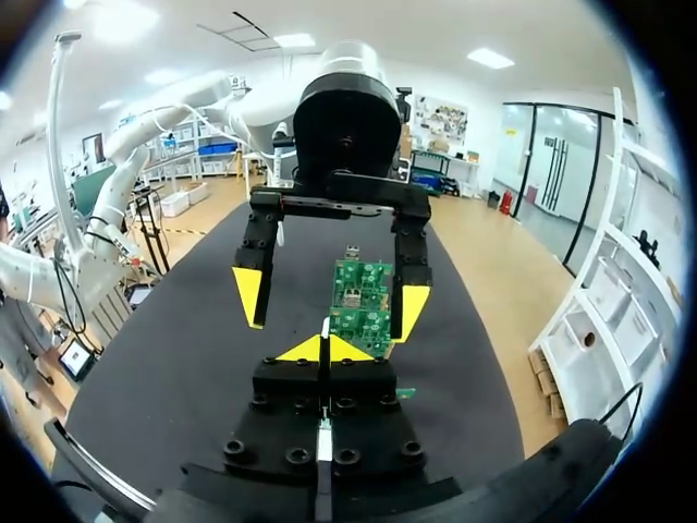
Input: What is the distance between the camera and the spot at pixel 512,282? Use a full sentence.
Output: From the lens, the spot at pixel 512,282 is about 1.672 m away.
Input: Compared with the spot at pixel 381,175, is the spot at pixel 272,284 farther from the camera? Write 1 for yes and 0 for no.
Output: 1
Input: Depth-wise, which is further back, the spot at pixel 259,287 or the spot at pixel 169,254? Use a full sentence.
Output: Of the spot at pixel 259,287 and the spot at pixel 169,254, the camera is farther from the spot at pixel 169,254.
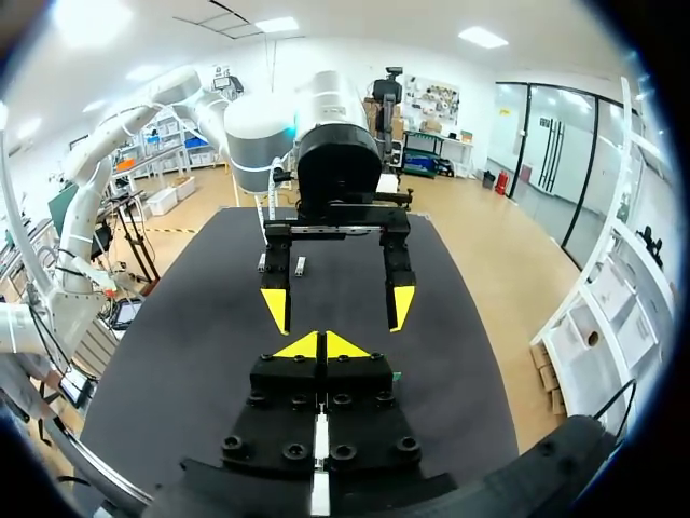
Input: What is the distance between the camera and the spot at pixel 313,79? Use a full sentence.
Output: From the lens, the spot at pixel 313,79 is about 0.276 m away.
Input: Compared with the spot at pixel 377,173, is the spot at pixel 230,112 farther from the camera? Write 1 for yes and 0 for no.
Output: 1
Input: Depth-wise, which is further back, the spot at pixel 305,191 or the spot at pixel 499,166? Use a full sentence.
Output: Of the spot at pixel 305,191 and the spot at pixel 499,166, the camera is farther from the spot at pixel 499,166.
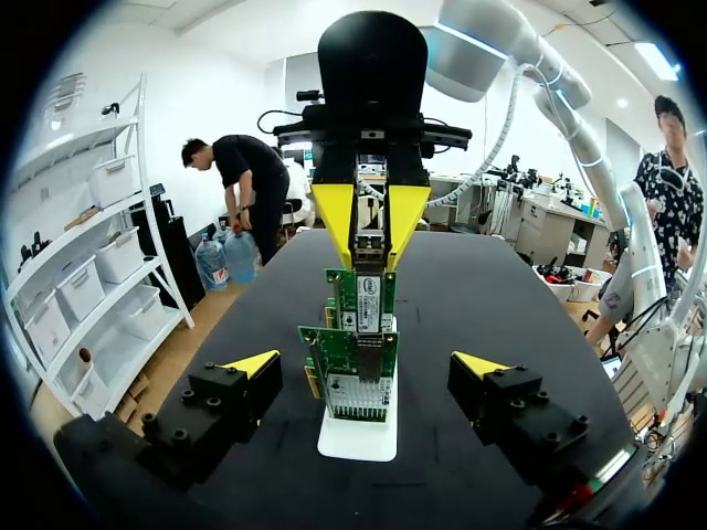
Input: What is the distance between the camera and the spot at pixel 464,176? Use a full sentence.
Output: From the lens, the spot at pixel 464,176 is about 2.486 m away.
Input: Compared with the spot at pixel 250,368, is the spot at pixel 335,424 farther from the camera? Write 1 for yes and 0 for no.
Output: 1
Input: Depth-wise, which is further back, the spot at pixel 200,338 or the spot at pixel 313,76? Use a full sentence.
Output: Of the spot at pixel 200,338 and the spot at pixel 313,76, the camera is farther from the spot at pixel 313,76.
